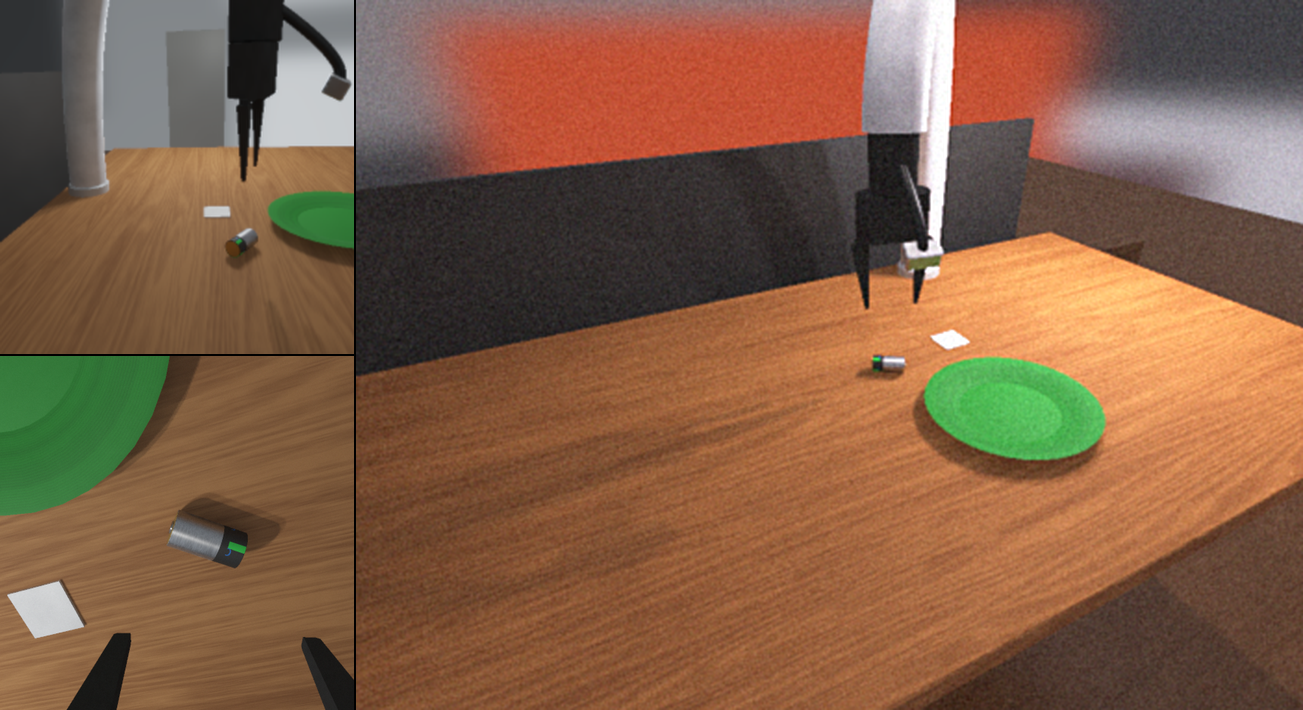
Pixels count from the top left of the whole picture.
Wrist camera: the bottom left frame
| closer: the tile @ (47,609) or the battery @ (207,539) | the battery |
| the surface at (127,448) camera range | 7.9 in |
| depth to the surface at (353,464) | 8.4 in |
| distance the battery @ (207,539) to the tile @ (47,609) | 6.0 in |
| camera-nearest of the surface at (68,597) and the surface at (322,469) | the surface at (322,469) |
